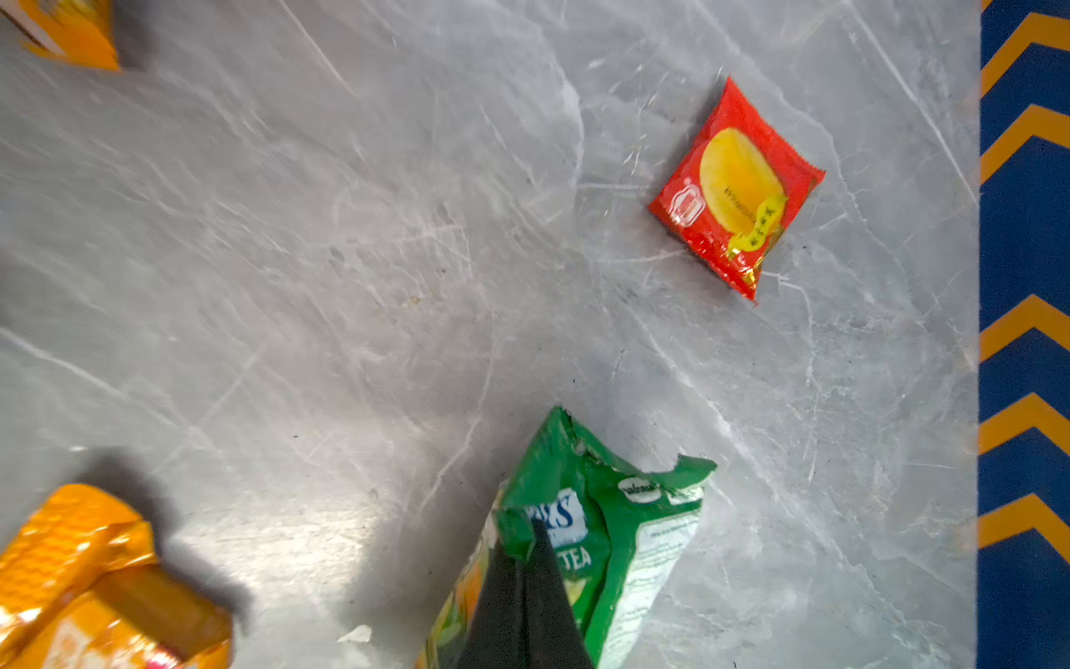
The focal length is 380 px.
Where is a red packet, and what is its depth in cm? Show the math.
Position in the image: (733, 196)
Edges: (687, 155), (792, 221)
Apparent size = √((792 − 687)² + (221 − 155)²) = 124 px
True size ≈ 7.5 cm
Distance = focal length × true size / apparent size = 380 × 7.5 / 124 = 23.0 cm
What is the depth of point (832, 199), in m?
0.260
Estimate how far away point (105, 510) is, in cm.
13.2
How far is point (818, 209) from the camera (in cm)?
25.6
